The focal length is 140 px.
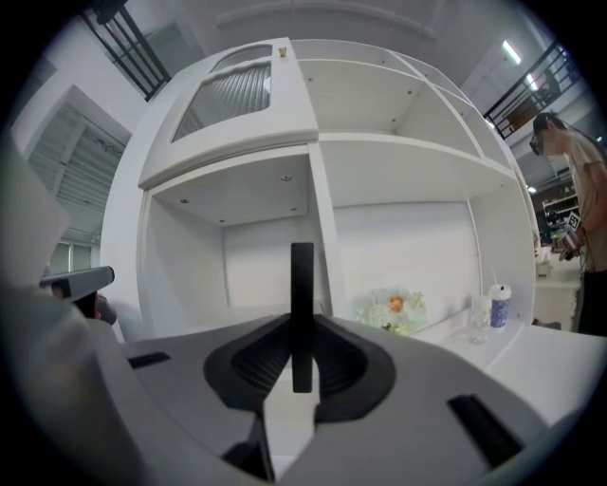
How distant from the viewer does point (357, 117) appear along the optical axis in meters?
0.388

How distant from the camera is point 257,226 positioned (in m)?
0.391

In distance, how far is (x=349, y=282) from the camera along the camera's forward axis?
37.0 cm

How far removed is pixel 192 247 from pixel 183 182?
14.8 centimetres

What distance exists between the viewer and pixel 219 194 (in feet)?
0.688

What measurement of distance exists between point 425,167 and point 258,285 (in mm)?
471

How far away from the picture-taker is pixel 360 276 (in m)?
0.371

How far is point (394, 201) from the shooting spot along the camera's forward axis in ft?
1.271

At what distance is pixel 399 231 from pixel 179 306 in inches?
22.14

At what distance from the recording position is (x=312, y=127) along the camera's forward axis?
0.141 m

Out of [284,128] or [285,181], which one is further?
[285,181]

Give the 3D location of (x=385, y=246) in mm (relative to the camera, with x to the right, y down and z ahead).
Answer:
(230, 11, 380)

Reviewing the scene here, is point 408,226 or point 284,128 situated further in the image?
point 408,226

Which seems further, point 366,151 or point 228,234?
point 228,234

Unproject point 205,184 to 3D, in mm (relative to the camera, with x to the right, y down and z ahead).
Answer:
(-147, -85, 176)

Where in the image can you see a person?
(593,190)

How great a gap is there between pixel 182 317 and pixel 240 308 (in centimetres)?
17.8

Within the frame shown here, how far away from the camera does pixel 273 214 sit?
350mm
